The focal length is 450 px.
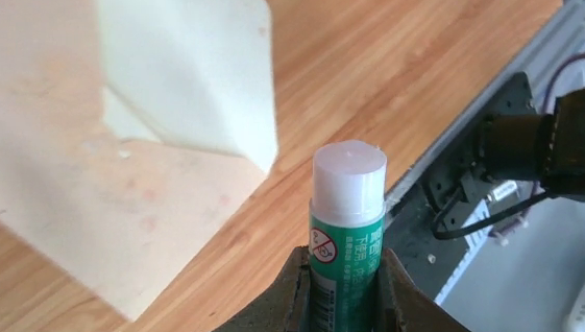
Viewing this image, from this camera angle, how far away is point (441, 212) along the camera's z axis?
381 millimetres

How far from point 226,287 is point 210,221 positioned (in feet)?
0.142

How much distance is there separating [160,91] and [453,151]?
257mm

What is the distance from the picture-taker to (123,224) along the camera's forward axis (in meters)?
0.242

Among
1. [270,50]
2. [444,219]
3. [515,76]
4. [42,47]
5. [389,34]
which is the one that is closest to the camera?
[42,47]

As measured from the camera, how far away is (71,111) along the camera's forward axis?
0.227 m

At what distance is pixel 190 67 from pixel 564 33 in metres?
0.496

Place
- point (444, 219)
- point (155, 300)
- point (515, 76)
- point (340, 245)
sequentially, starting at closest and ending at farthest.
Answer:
point (340, 245)
point (155, 300)
point (444, 219)
point (515, 76)

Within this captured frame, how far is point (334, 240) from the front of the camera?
107 mm

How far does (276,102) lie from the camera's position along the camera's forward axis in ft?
0.972

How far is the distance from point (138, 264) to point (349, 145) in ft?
0.580

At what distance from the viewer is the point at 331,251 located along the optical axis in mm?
109

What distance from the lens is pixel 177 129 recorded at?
25.7 cm

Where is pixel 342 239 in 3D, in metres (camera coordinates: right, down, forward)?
(0.012, 0.018, 0.106)

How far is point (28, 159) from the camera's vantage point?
21.8cm

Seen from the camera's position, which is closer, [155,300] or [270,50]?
[155,300]

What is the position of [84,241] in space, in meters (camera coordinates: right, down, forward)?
(-0.101, 0.038, 0.232)

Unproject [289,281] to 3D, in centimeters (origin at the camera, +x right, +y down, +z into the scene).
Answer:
(-0.1, 2.8, 11.0)

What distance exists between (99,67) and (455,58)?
0.987 feet

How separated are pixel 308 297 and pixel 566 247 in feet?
1.949

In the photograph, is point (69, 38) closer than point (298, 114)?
Yes

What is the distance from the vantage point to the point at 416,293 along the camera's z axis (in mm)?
100

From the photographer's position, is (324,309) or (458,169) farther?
(458,169)
